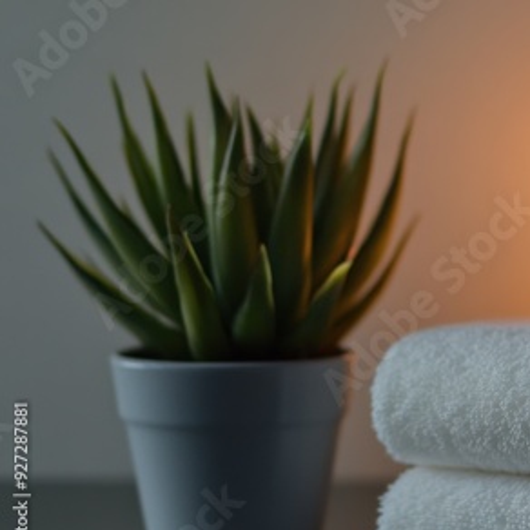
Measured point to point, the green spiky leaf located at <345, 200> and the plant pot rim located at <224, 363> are eleven centimetres apart.
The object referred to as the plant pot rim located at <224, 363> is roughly twelve centimetres long.
